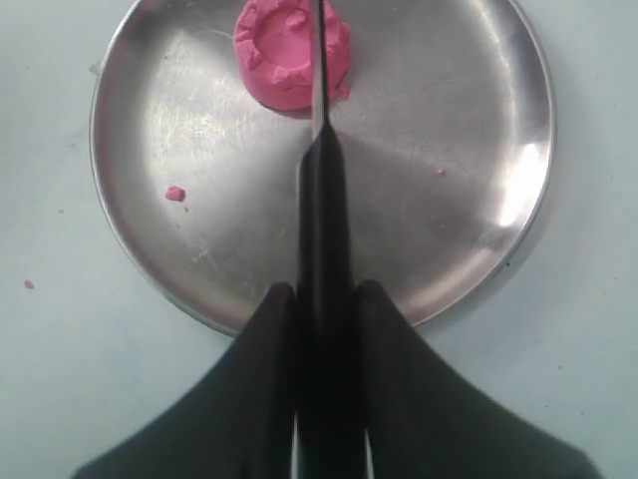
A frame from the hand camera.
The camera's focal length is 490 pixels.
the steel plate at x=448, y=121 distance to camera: 292mm
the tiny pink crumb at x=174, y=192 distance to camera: 289mm
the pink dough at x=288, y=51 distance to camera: 286mm
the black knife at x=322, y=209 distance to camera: 117mm
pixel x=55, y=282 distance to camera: 289mm
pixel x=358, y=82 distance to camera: 304mm
